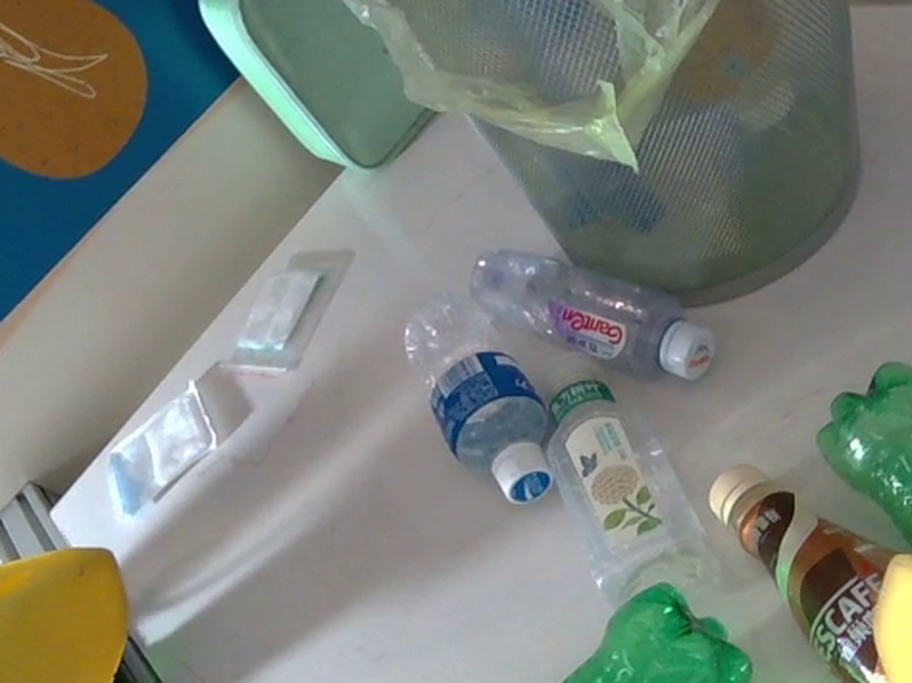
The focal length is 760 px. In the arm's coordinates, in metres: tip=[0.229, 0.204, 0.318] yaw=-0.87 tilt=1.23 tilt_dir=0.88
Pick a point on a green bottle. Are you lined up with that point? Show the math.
Green bottle: at (662, 680)
Going straight down, the gripper lands: below the picture
Offset right in the picture ≈ -0.044 m
Offset up in the picture ≈ 0.057 m
Picture right, in the arm's axes = (cos(yaw), sin(yaw)) = (cos(-0.87), sin(-0.87)) = (0.645, -0.764)
Picture up, in the arm's axes = (-sin(yaw), cos(yaw)) = (0.764, 0.645)
Move = offset right × picture right + offset up × picture up = -0.044 × (0.645, -0.764) + 0.057 × (0.764, 0.645) = (0.015, 0.070) m
New position = tip + move = (0.229, 0.204) + (0.015, 0.070) = (0.244, 0.274) m
Distance to move = √(0.015² + 0.070²) = 0.072 m
Lined up (within 0.02 m)? 0.072 ≥ 0.02, so no
